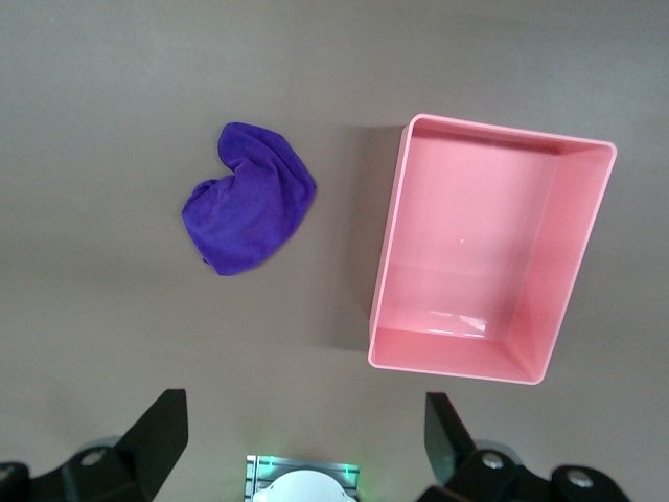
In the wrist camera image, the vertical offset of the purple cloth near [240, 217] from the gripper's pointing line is 0.063 metres up.
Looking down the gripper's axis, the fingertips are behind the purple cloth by 0.392 metres.
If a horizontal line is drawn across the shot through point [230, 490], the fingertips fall above it.
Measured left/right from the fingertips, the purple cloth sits 0.115 metres to the left.
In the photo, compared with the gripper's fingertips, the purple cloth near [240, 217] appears higher.
